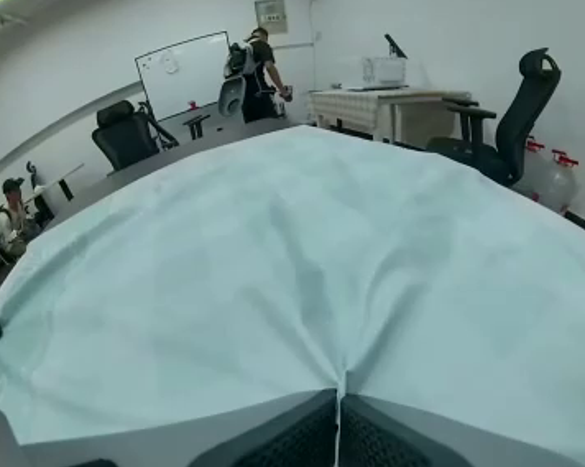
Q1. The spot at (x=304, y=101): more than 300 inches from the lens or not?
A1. no

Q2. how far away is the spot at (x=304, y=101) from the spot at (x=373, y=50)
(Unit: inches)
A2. approx. 64.2 inches

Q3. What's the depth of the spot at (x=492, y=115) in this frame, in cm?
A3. approx. 89.7 centimeters

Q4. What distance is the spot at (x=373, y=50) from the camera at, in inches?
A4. approx. 97.3 inches

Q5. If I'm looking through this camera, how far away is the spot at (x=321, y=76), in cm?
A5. approx. 367.9 centimeters

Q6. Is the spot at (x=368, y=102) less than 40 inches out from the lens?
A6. no

